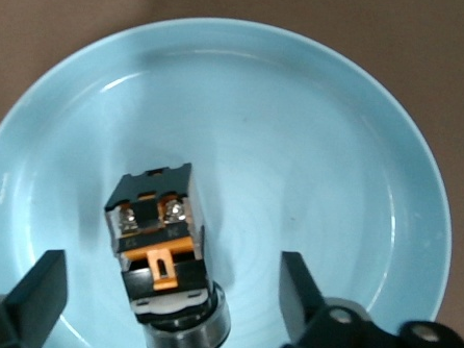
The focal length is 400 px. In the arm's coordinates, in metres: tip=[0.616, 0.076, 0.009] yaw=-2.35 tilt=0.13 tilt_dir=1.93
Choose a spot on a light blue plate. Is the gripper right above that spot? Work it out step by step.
Light blue plate: at (321, 142)
Spot straight below the gripper: (173, 278)
Error right in the picture ≈ 0.059 m
Error up in the picture ≈ 0.054 m
Picture right, in the arm's axes = (cos(yaw), sin(yaw)) = (cos(-2.35), sin(-2.35)) = (-0.703, -0.711)
Picture up, in the arm's axes = (-sin(yaw), cos(yaw)) = (0.711, -0.703)
Move = error right × picture right + error up × picture up = 0.059 × (-0.703, -0.711) + 0.054 × (0.711, -0.703) = (-0.003, -0.080) m
Target = tip + move = (0.616, 0.076) + (-0.003, -0.080) = (0.613, -0.004) m
Distance to move = √((-0.003)² + (-0.080)²) = 0.080 m
Lined up (within 0.02 m)? 0.080 ≥ 0.02, so no
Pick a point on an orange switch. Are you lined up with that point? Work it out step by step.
Orange switch: at (163, 255)
Spot straight below the gripper: (173, 278)
Error right in the picture ≈ 0.001 m
Error up in the picture ≈ 0.023 m
Picture right, in the arm's axes = (cos(yaw), sin(yaw)) = (cos(-2.35), sin(-2.35)) = (-0.703, -0.711)
Picture up, in the arm's axes = (-sin(yaw), cos(yaw)) = (0.711, -0.703)
Move = error right × picture right + error up × picture up = 0.001 × (-0.703, -0.711) + 0.023 × (0.711, -0.703) = (0.016, -0.017) m
Target = tip + move = (0.616, 0.076) + (0.016, -0.017) = (0.632, 0.059) m
Distance to move = √(0.016² + (-0.017)²) = 0.023 m
Lined up (within 0.02 m)? 0.023 ≥ 0.02, so no
